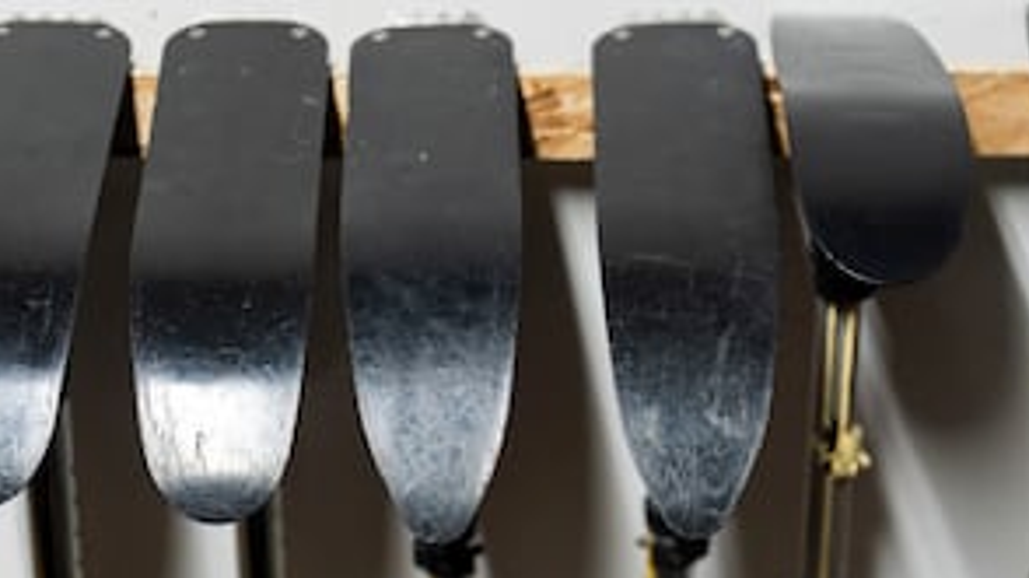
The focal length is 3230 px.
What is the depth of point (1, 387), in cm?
178.0
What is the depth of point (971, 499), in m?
2.147
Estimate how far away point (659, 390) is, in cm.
177.1
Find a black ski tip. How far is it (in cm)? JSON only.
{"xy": [687, 260], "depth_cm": 180.2}
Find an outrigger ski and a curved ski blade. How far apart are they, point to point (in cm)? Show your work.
Outrigger ski: pixel (232, 474), depth: about 175.8 cm
Curved ski blade: pixel (432, 260), depth: about 180.6 cm
Offset in the image plane: about 16.3 cm
Depth offset = 180.6 - 175.8 = 4.8 cm
Distance = sqrt(offset in the image plane^2 + depth offset^2) = sqrt(16.3^2 + 4.8^2) = 17.0 cm
